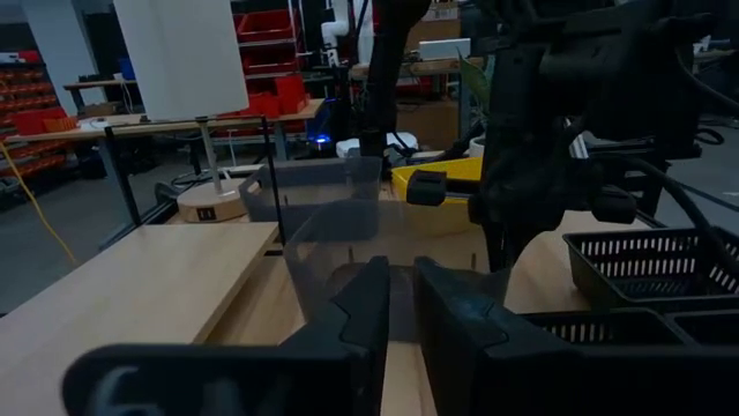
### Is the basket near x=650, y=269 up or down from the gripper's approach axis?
down

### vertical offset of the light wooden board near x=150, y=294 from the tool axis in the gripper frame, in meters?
down: 0.136 meters

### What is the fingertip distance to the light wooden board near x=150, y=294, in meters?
~0.328 meters

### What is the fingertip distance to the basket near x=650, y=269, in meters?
~0.400 meters

